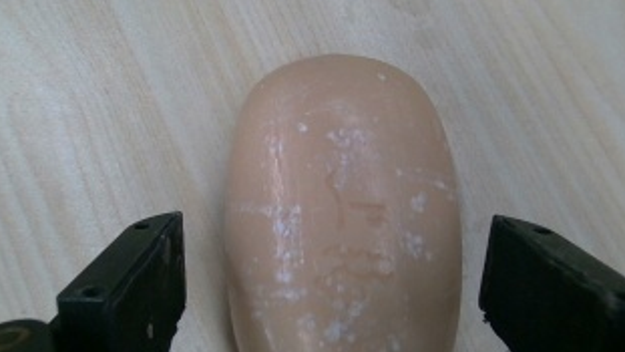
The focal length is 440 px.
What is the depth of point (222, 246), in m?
0.125
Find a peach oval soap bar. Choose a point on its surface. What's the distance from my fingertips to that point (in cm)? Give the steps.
Where the fingertips would meet: pixel (325, 232), depth ≈ 11.2 cm
Peach oval soap bar: pixel (342, 220), depth ≈ 9.9 cm
Forward = object depth - fingertip depth = 9.9 - 11.2 = -1.3 cm
Right of the fingertips ≈ 0.3 cm
Down from the fingertips ≈ -0.3 cm
Straight-line distance = √(forward² + right² + down²) = √((-1.3)² + 0.3² + (-0.3)²) = 1.4 cm
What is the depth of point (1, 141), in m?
0.123
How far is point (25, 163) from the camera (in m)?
0.123
